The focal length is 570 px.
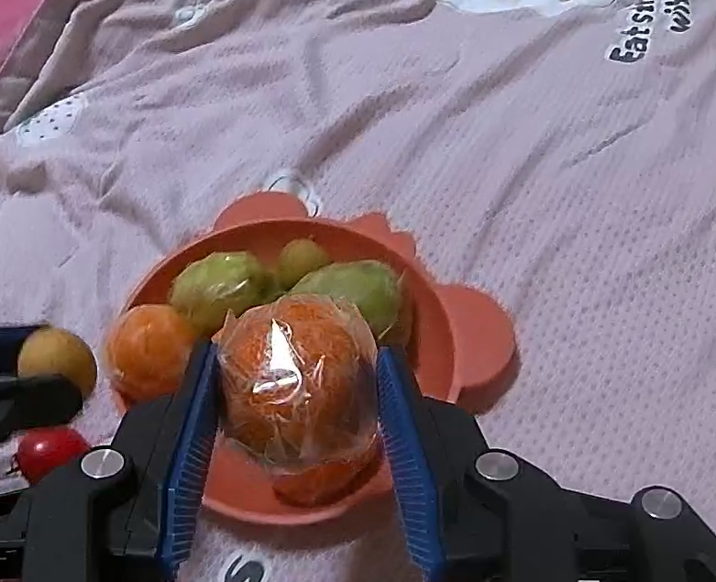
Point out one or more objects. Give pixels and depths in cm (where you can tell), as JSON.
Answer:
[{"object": "plastic-wrapped orange", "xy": [296, 386], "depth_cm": 10.8}, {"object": "red fruit", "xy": [50, 452]}, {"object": "bowl", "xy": [479, 358], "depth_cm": 20.0}]

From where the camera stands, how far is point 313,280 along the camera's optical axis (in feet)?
0.730

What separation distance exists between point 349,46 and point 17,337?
289 millimetres

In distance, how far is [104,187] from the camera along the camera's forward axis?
0.316 metres

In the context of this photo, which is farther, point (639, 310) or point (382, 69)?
point (382, 69)

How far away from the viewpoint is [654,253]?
0.722ft

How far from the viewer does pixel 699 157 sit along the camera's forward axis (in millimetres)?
244

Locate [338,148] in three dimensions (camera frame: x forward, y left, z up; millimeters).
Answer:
(293, 10, 76)

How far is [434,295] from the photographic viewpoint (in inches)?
8.63

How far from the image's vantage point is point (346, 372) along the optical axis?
11.2 centimetres

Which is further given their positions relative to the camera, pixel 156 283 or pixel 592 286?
pixel 156 283

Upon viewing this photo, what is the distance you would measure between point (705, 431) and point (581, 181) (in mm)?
133

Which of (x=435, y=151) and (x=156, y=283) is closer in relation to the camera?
(x=156, y=283)

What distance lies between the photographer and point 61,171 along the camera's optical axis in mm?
326

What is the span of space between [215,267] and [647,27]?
0.326m

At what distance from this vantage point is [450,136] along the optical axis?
0.284 m

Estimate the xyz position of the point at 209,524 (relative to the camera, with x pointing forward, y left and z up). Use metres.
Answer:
(0.199, 0.055, -0.092)

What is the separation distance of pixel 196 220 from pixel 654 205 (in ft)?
0.749
